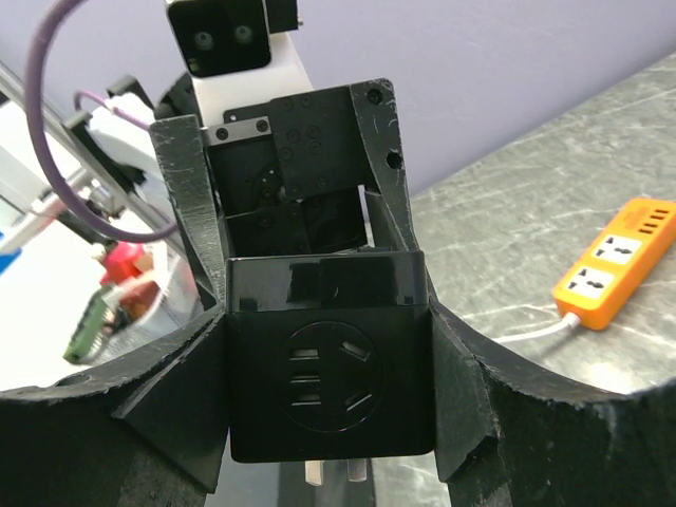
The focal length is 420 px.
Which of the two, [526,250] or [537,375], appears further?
[526,250]

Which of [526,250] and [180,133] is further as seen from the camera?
[526,250]

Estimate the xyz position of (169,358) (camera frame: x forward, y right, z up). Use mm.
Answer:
(89, -38, -23)

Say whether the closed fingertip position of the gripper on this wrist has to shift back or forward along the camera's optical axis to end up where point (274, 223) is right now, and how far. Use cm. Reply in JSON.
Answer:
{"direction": "forward", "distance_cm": 6.1}

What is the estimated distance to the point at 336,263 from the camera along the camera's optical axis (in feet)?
0.39

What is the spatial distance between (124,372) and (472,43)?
2.445 feet

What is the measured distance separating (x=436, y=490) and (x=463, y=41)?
64.7 cm

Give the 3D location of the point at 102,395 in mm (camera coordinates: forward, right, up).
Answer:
(65, -38, -23)

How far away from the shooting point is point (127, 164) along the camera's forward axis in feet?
1.46

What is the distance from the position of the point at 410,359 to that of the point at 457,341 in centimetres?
2.4

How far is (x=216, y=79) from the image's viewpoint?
0.20 metres

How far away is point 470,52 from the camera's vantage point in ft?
2.25

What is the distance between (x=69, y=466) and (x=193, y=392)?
4.0cm

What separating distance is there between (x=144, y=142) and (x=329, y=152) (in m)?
0.28

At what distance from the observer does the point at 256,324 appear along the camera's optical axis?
12.0 cm

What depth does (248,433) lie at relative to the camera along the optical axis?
11.9cm

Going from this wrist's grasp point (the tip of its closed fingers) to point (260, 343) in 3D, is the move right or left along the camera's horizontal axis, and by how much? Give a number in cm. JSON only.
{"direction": "left", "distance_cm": 1.9}

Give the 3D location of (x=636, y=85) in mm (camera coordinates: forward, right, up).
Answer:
(649, 459, 263)

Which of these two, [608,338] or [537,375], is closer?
[537,375]

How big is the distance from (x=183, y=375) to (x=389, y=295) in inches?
2.28

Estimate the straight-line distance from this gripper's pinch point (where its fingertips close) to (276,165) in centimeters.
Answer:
9.3

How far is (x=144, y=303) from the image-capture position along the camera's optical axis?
0.81 m

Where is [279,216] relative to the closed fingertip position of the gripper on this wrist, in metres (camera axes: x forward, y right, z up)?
(0.061, -0.028, 0.036)

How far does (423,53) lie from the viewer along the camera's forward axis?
0.68 meters

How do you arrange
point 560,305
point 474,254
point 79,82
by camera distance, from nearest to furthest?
1. point 560,305
2. point 474,254
3. point 79,82

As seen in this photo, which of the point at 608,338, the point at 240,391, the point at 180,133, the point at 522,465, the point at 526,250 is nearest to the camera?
the point at 522,465

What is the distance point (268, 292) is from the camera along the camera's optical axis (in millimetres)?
120
